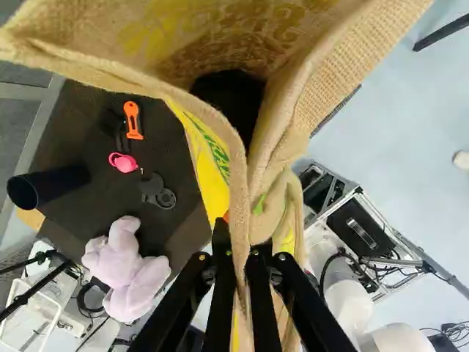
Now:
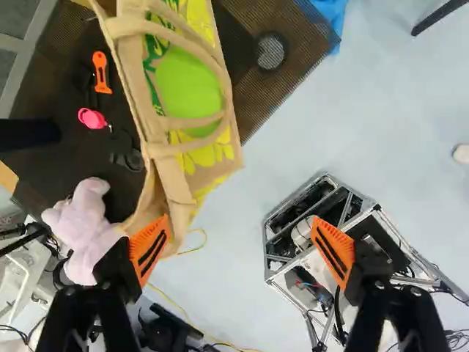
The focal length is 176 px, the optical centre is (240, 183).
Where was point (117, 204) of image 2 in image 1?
[146, 238]
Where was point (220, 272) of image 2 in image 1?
hidden
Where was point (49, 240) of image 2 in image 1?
[72, 269]
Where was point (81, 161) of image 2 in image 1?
[112, 201]
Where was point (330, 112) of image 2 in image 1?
[336, 127]
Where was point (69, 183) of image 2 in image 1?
[100, 222]
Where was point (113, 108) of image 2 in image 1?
[144, 152]
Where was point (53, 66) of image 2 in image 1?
[80, 112]
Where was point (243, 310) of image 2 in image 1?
hidden
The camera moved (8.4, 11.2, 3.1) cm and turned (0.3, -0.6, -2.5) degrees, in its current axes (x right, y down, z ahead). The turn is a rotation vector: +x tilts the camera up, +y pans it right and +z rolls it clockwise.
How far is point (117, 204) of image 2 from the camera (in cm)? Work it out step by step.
In image 1: (146, 238)
Lens distortion: small
Corrected for the turn = (146, 238) rotated by (-0.3, 0.6, 2.5) degrees = (146, 235)
Shift in y = 235 − 204 = 31 px
Pixels from centre = 235 − 183 = 52 px
Depth = (focal length × move down − pixels from centre × move ahead) / shift = (176 × 11.2 − 52 × 3.1) / 31 = (1971.2 − 161.2) / 31 = 1810 / 31 = 58.4 cm
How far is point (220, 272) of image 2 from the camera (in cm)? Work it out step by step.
In image 1: hidden, so can't triangulate
Depth ≈ 143.9 cm
